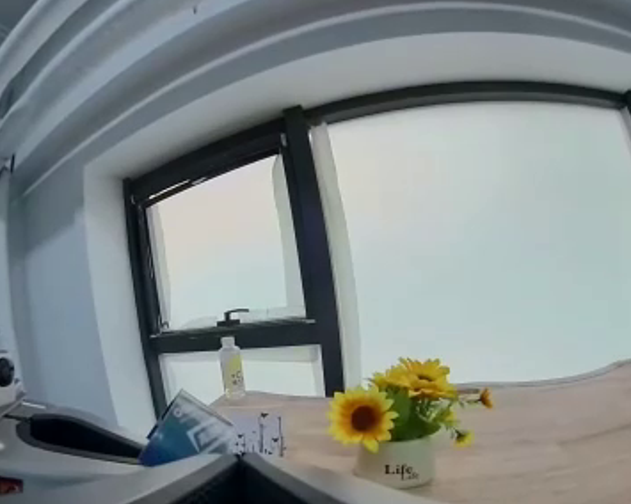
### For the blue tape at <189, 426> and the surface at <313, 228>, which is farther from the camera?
The surface at <313, 228>

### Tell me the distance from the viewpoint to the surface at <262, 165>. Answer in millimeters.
Approximately 1156 millimeters

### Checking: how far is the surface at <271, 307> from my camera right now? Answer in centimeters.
Approximately 111.4 centimeters

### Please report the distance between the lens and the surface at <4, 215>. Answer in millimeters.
Approximately 878 millimeters

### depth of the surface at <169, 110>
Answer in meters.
Approximately 0.902 meters

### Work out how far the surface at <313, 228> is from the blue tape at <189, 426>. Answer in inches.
Approximately 37.1 inches

